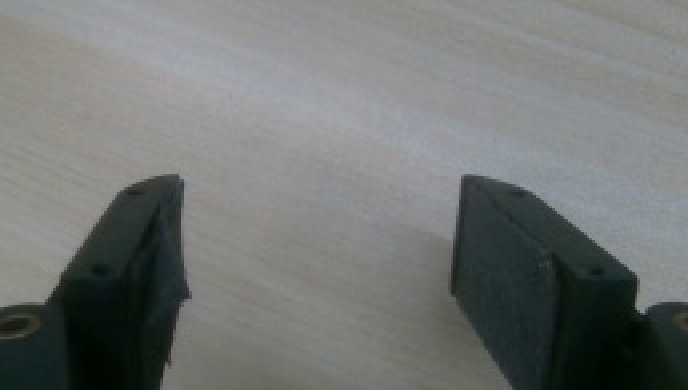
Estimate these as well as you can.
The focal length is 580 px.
<question>Estimate the real-world distance between point [638, 249] and point [628, 121].</question>
<answer>2.8 cm.</answer>
<question>Range to point [161, 76]?</question>
<answer>13.8 cm.</answer>
<question>Could you estimate how far point [52, 209] is from the camera?</question>
<answer>13.1 cm.</answer>
<question>Estimate the distance from the camera to point [206, 94].</question>
<answer>13.7 cm.</answer>
<question>How far into the scene is point [638, 249], counting from the camera?</question>
<answer>12.7 cm.</answer>
<question>Measure point [161, 76] to point [625, 228], straight line.</question>
<answer>10.9 cm.</answer>
